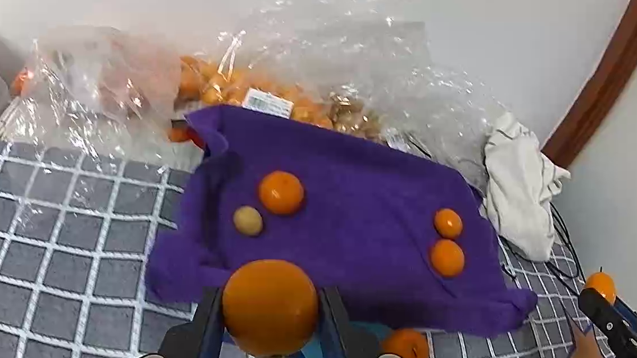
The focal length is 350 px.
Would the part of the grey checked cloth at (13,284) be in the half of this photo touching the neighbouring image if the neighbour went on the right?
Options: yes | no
no
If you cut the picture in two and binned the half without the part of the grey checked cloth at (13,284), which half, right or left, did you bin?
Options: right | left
right
